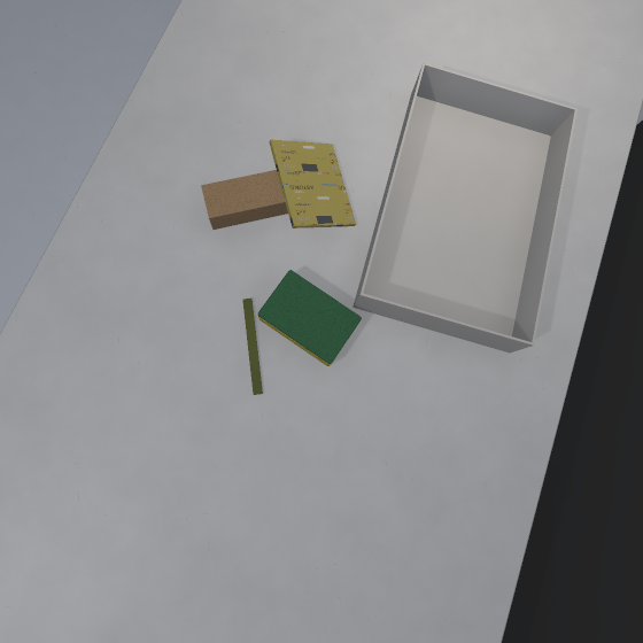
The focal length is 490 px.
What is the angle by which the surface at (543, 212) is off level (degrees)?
approx. 90 degrees

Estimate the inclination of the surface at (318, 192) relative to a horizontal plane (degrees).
approx. 25 degrees

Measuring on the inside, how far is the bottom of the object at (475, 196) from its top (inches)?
approx. 2.4 inches

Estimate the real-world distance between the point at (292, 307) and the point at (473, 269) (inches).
approx. 10.2 inches

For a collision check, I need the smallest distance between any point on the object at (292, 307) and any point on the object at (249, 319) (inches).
approx. 0.2 inches

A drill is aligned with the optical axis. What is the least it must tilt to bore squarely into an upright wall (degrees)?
approx. 77 degrees

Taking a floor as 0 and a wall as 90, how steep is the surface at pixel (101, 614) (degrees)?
approx. 0 degrees

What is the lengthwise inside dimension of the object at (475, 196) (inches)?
approx. 13.1 inches

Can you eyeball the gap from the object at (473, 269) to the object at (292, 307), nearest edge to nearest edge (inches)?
approx. 0.5 inches

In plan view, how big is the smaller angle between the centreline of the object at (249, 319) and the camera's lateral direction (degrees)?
approx. 82 degrees

